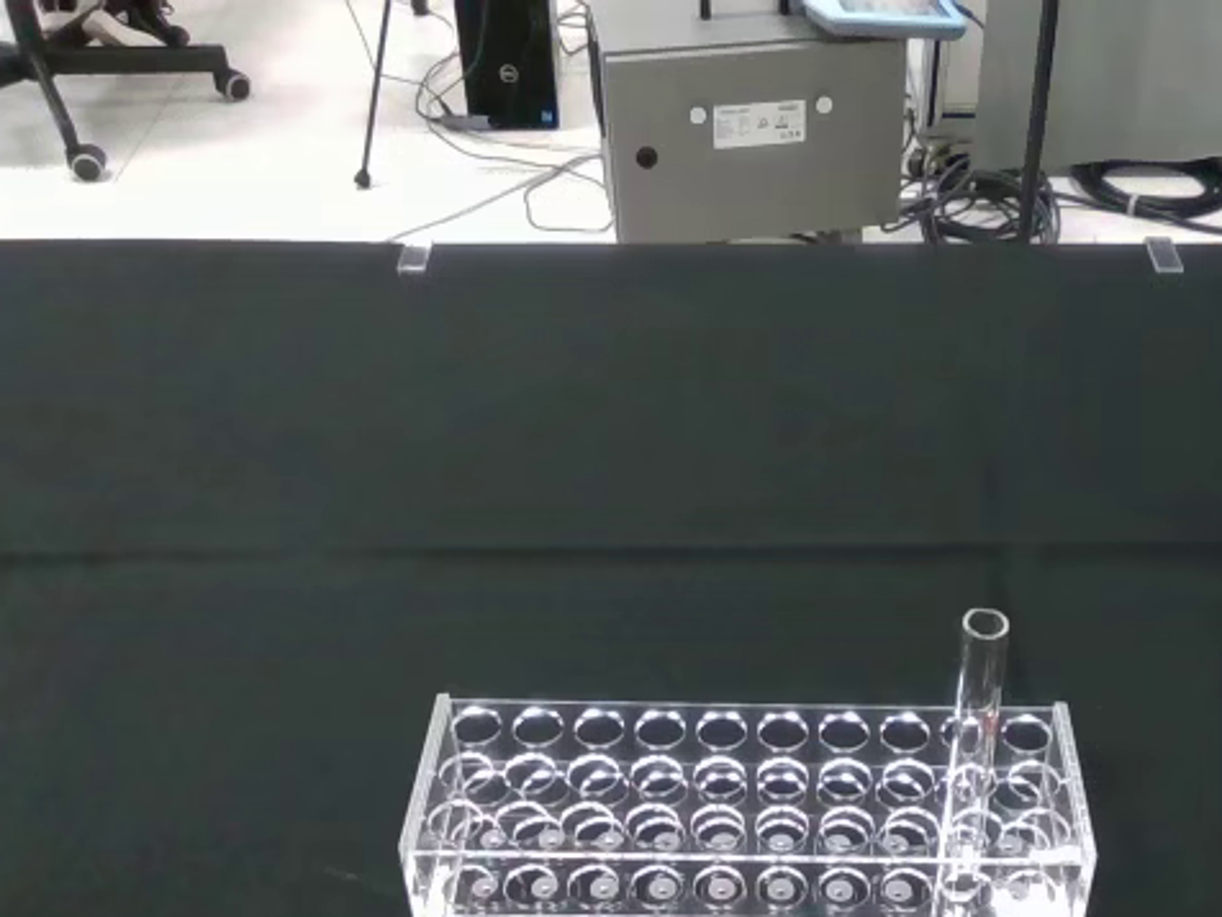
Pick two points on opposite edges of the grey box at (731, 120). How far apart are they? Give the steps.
Physical span ≈ 40.4 cm
Edges: (604, 120), (902, 120)
Span in pixels = 902 − 604 = 298 px
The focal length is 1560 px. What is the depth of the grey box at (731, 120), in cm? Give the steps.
Depth = focal length × physical span / span in pixels = 1560 × 40.4 / 298 = 211.5 cm
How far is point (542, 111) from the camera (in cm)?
274.9
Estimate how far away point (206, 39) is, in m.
3.051
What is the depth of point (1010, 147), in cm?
239.5
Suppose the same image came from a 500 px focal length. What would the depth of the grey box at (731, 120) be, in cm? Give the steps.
Depth = focal length × physical span / span in pixels = 500 × 40.4 / 298 = 67.8 cm
